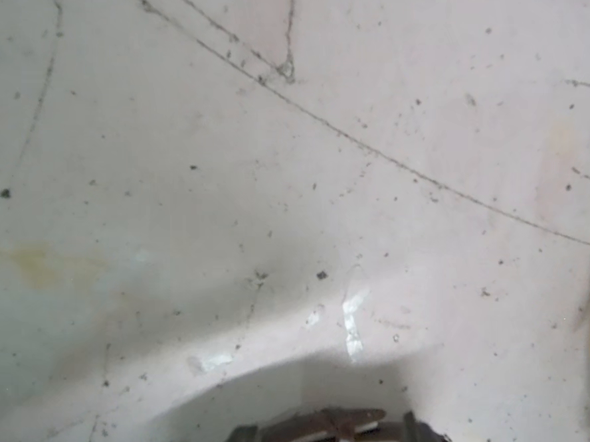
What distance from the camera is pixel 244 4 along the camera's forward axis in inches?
4.18

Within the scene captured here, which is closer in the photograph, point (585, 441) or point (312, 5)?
point (312, 5)

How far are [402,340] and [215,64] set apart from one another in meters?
0.09

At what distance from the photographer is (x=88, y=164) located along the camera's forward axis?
0.11m

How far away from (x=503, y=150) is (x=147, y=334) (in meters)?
0.11

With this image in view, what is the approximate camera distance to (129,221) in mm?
113

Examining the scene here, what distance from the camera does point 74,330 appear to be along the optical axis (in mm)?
117

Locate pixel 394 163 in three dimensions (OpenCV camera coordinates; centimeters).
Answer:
(2.8, -1.5, 12.2)

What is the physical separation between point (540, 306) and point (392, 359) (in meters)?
0.05

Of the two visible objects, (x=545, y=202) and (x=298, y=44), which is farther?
(x=545, y=202)

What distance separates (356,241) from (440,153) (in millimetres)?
34

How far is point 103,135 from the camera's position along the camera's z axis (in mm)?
108

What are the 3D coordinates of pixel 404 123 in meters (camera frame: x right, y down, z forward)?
(0.031, -0.026, 0.120)

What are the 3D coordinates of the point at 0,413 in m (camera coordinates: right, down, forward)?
(-0.072, 0.044, 0.119)

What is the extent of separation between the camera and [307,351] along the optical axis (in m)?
0.13

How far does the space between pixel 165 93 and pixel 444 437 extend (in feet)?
0.42

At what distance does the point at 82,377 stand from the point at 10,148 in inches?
2.18

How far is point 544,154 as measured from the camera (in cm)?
13.0

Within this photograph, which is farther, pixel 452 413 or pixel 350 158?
pixel 452 413

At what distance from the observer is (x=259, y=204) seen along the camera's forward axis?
118mm

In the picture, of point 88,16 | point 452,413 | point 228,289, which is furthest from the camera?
point 452,413

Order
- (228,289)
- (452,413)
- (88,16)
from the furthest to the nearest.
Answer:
(452,413) → (228,289) → (88,16)

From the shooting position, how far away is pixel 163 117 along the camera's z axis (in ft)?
0.36
